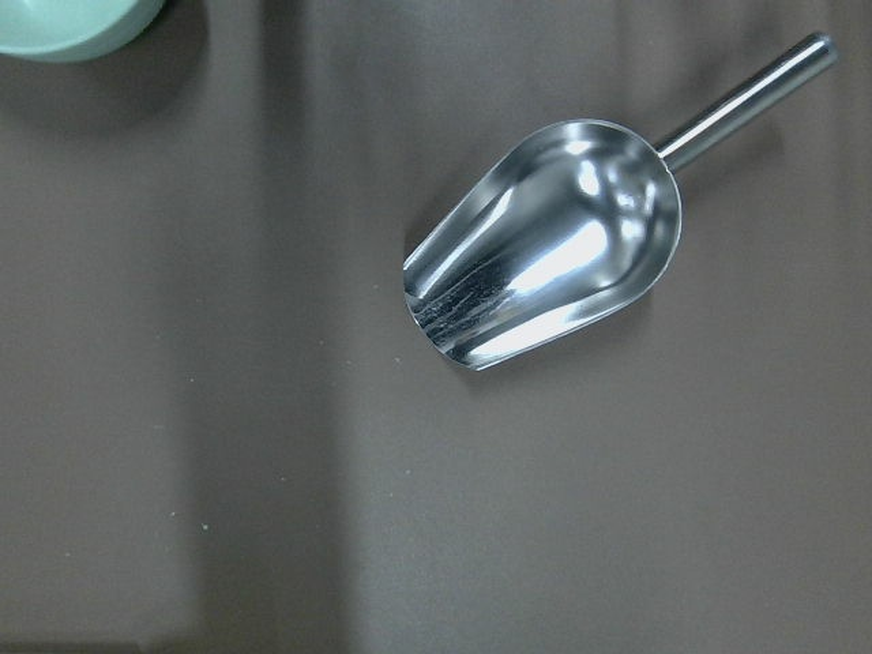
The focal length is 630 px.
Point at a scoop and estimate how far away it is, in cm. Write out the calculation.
Position in the image: (545, 244)
Edge pixels: (562, 121), (679, 239)
Size in pixels = √((679 - 562)² + (239 - 121)²) = 166 px
Actual size ≈ 8.1 cm
Depth = focal length · actual size / size in pixels = 630 · 8.1 / 166 = 30.7 cm
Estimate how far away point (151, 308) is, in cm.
34.8
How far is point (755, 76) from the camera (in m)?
0.298
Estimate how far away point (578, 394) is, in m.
0.350
